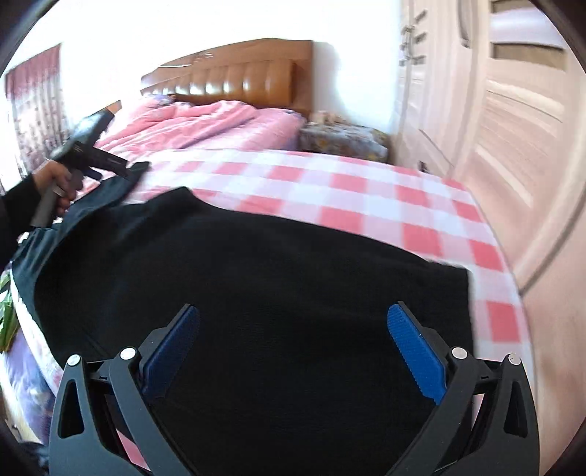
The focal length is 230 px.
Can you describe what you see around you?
I'm in a bedroom, looking over a bed with a pink-and-white checked cover, a brown headboard and crumpled pink bedding near the head. A large piece of black fabric is spread across the near part of the bed, and a hand on the left holds a dark device. Pale wardrobe doors stand on the right, and blue-padded gripper fingers show at the bottom.
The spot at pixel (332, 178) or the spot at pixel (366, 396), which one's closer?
spot at pixel (366, 396)
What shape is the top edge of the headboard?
Its top edge is gently curved, rising in an arch.
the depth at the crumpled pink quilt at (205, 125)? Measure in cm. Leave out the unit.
100.3
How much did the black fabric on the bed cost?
I can't tell from a photo.
